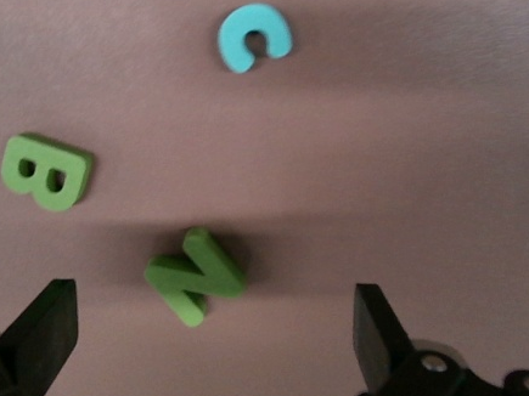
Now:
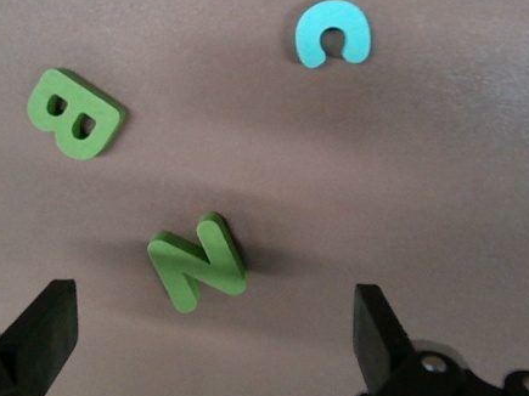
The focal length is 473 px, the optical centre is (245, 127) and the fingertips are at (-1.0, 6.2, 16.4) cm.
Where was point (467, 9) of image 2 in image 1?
out of view
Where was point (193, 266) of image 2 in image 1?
[190, 281]
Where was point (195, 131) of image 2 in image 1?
[158, 158]
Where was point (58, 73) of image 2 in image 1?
[21, 138]
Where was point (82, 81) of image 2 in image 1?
[44, 140]
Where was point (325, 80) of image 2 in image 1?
[260, 80]
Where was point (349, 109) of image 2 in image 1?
[292, 100]
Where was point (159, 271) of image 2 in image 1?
[160, 293]
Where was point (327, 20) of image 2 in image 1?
[245, 24]
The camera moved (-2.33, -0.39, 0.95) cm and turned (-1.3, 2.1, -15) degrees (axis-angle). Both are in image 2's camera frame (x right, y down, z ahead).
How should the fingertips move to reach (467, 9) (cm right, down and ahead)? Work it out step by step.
Match in image 1: out of view, so can't triangulate
Depth: about 16.0 cm
Right of the camera = (x - centre x) * depth / focal length = (467 - 245) * 16.0 / 473 = 7.5 cm
Down from the camera = (y - centre y) * depth / focal length = (9 - 127) * 16.0 / 473 = -4.0 cm
From the fingertips = (right, down, depth) - fingertips = (7.5, -4.0, 16.0) - (-1.0, 6.2, 16.4) = (8.5, -10.2, -0.4) cm
Between the fingers? no
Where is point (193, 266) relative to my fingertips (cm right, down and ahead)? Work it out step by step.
Match in image 1: (190, 281)
Lens distortion: small
Corrected for the turn = (190, 281) rotated by (1.3, -2.1, 15) degrees = (136, 249)
Parallax in x = 136 - 193 = -57 px
Pixels from centre = 136 - 245 = -109 px
Depth = (focal length * move right - pixels from centre * move ahead) / parallax = (473 * (-2.33) - (-109) * 0.95) / (-57) = (-1102.09 - (-103.55)) / (-57) = -998.54 / (-57) = 17.5 cm
Right of the camera = (x - centre x) * depth / focal length = (193 - 245) * 17.5 / 473 = -1.9 cm
Down from the camera = (y - centre y) * depth / focal length = (266 - 127) * 17.5 / 473 = 5.1 cm
From the fingertips = (right, down, depth) - fingertips = (-1.9, 5.1, 17.5) - (-1.0, 6.2, 16.4) = (-0.9, -1.1, 1.1) cm
Between the fingers? maybe
